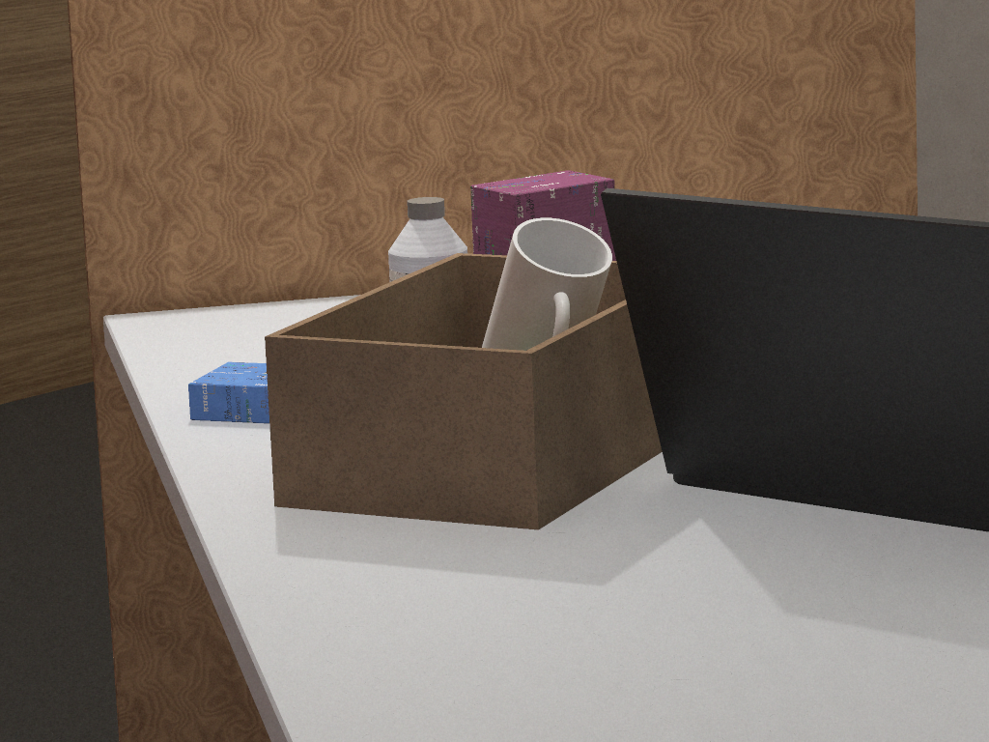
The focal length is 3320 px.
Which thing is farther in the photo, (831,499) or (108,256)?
(108,256)

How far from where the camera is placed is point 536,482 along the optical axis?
86.34 inches

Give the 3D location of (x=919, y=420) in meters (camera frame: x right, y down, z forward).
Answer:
(0.274, 0.032, 2.138)

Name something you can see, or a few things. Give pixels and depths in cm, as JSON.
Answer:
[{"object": "mug", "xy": [547, 283], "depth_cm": 233.6}]

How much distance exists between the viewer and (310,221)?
9.743 ft

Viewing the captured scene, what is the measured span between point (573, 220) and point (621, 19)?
48.6 cm

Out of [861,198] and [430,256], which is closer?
[430,256]

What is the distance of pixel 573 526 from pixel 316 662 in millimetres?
314

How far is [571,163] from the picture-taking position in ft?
9.863

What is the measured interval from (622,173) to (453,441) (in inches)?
33.39

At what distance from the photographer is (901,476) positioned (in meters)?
2.172

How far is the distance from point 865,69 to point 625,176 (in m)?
0.244

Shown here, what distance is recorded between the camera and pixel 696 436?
2.264m

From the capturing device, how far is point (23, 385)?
6628mm

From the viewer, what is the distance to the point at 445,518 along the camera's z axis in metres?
2.229

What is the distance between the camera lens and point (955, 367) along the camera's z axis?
6.881 feet

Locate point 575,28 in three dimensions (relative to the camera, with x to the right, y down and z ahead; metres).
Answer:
(0.072, -0.307, 2.980)

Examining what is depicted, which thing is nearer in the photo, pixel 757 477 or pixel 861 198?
pixel 757 477
